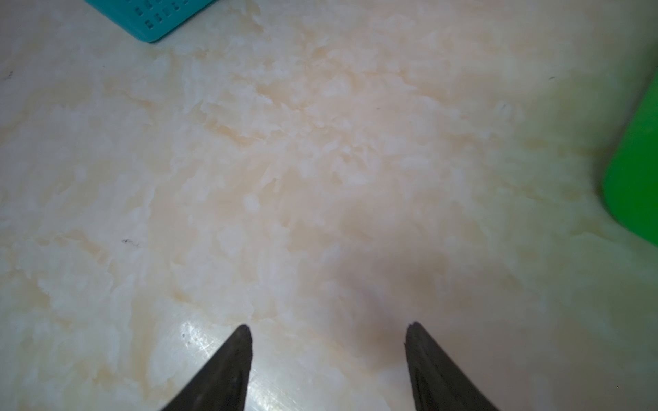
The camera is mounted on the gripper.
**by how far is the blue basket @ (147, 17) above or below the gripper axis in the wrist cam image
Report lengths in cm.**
13.9 cm up

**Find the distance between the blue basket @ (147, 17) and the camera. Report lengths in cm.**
Approximately 22.4 cm

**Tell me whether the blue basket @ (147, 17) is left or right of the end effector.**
Left

